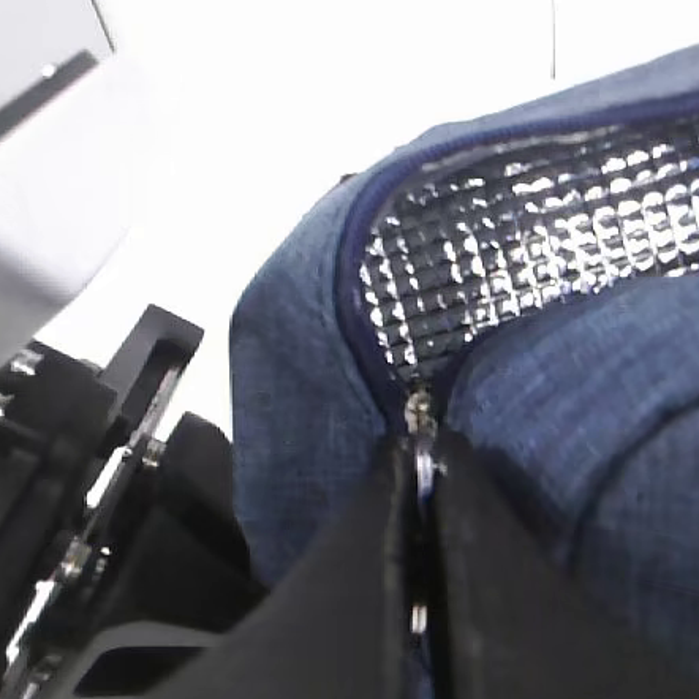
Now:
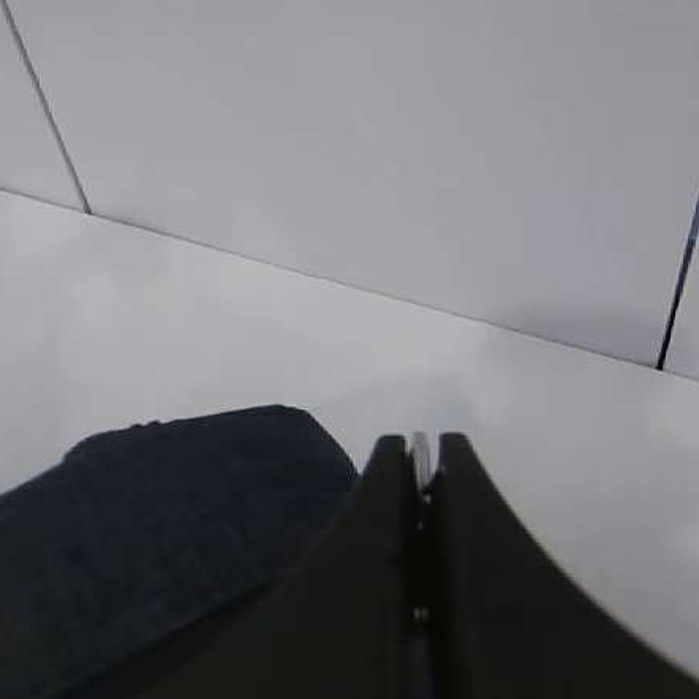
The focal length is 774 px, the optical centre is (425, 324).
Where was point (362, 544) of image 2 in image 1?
on the gripper
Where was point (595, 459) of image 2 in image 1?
out of view
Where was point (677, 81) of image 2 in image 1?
out of view
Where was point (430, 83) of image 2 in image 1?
out of view
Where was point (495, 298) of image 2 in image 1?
out of view
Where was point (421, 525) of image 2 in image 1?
on the gripper
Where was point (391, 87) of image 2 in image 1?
out of view
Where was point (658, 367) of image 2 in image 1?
out of view
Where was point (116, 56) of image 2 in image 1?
out of view
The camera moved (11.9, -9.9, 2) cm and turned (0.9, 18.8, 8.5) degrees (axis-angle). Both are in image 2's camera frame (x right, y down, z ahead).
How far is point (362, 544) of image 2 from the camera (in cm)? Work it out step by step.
Match in image 1: it moves with the camera, so can't triangulate
Depth ≈ 8.6 cm
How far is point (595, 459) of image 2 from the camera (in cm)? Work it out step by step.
Match in image 1: out of view, so can't triangulate
Depth ≈ 42.2 cm
